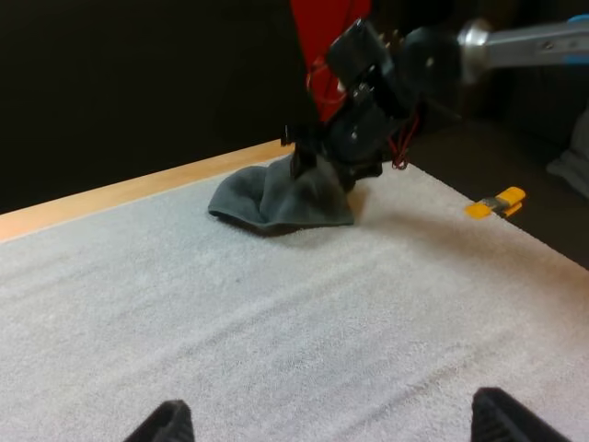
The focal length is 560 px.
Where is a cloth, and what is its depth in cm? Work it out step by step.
Pixel: (259, 198)
Opposite edges: (210, 203), (342, 187)
Size in the image = √((342 - 210)² + (203 - 187)²) = 133 px
Actual size ≈ 17.2 cm
Distance from the camera = focal length · actual size / size in the image = 560 · 17.2 / 133 = 72.4 cm
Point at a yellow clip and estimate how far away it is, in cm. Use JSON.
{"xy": [506, 203], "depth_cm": 81.1}
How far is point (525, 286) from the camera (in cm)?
64.6
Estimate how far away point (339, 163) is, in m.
0.651
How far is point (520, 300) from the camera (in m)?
0.625
